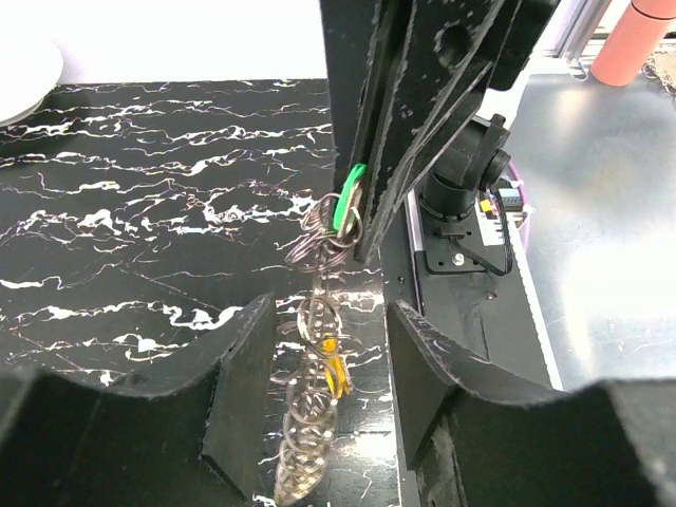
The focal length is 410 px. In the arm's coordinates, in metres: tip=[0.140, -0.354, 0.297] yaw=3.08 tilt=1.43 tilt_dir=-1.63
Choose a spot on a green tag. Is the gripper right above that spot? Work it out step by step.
Green tag: pixel (357, 171)
Spot straight below the gripper: (339, 437)
Gap right in the picture: about 0.008 m
Gap up in the picture: about 0.024 m
Picture right, in the arm's axes = (cos(yaw), sin(yaw)) = (cos(3.08), sin(3.08)) = (-0.998, 0.062)
Picture up, in the arm's axes = (-sin(yaw), cos(yaw)) = (-0.062, -0.998)
Move = gap right * picture right + gap up * picture up = 0.008 * (-0.998, 0.062) + 0.024 * (-0.062, -0.998) = (-0.009, -0.023) m
Target = tip + move = (0.140, -0.354) + (-0.009, -0.023) = (0.131, -0.377) m
Distance to move = sqrt((-0.009)^2 + (-0.023)^2) = 0.025 m
Lined up (within 0.02 m)? 0.025 >= 0.02, so no
